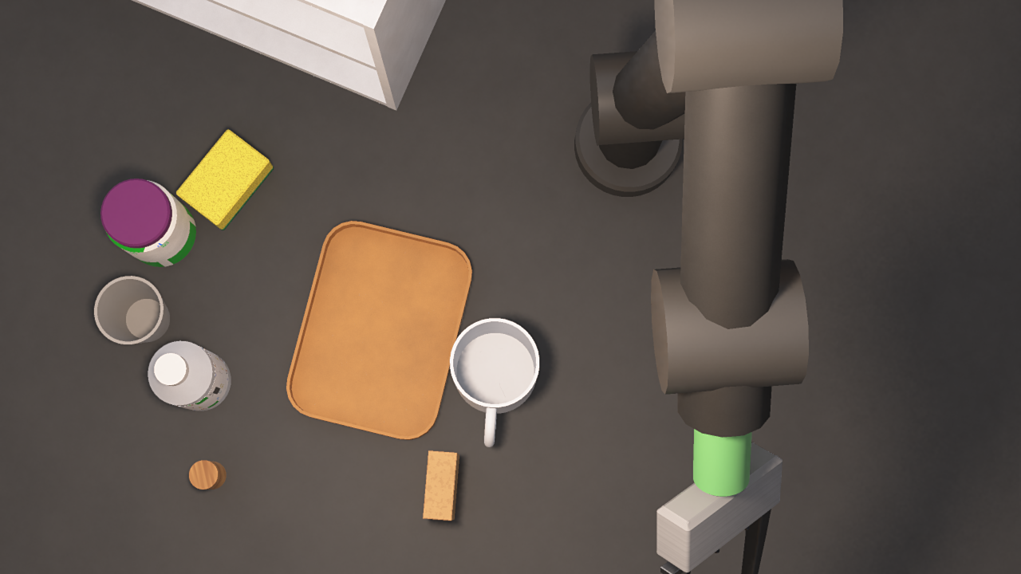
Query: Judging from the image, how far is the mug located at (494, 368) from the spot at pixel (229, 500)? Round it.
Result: approximately 0.3 m
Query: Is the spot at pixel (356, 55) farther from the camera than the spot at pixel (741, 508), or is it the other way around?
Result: the spot at pixel (356, 55)
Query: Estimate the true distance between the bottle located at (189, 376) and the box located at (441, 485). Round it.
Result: approximately 0.3 m
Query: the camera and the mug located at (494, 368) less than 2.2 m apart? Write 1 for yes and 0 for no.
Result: 1
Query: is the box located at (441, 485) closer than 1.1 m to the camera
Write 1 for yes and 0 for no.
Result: 0
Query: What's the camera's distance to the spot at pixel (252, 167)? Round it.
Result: approximately 1.5 m
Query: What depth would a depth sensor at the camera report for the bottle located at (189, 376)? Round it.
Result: approximately 1.4 m
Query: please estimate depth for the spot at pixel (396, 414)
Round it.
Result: approximately 1.5 m
